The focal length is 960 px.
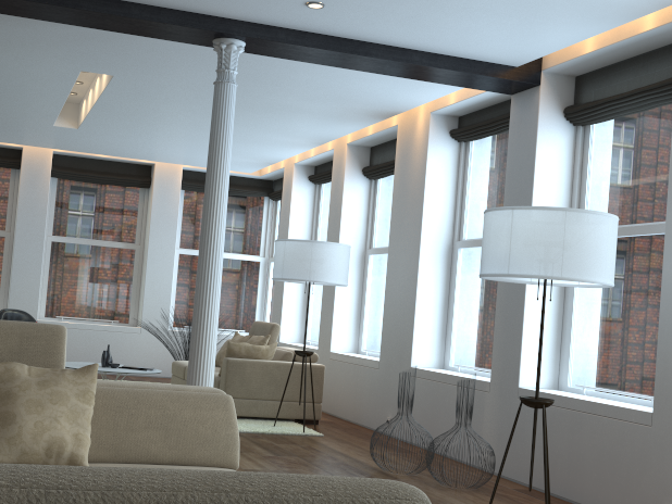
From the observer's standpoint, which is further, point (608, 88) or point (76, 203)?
point (76, 203)

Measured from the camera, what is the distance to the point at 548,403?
521 cm

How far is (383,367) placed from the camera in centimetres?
933

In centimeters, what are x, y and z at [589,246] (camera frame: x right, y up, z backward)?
(128, 3, -502)

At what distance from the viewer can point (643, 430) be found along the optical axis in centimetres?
583

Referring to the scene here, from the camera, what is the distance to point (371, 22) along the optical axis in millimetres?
6319

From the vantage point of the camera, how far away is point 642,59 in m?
6.67

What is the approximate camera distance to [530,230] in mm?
5033

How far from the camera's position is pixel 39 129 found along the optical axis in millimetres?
11284

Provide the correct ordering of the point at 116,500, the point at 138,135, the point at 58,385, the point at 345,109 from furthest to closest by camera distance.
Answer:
the point at 138,135
the point at 345,109
the point at 58,385
the point at 116,500

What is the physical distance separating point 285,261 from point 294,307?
395 centimetres

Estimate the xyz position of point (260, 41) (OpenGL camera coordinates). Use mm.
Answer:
(-515, 1428, -6557)

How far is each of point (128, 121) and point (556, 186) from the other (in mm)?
5010

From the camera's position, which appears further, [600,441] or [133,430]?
[600,441]

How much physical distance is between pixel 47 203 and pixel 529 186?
7.75 m

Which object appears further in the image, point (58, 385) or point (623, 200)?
point (623, 200)

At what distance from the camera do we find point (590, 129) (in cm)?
725

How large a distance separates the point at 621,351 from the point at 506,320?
0.98m

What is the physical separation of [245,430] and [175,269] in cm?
586

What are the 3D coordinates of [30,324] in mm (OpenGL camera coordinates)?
(-1327, -314, -4099)

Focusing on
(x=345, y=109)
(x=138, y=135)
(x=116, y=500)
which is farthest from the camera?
(x=138, y=135)

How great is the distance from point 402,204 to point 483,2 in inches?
143

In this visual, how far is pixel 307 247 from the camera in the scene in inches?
336
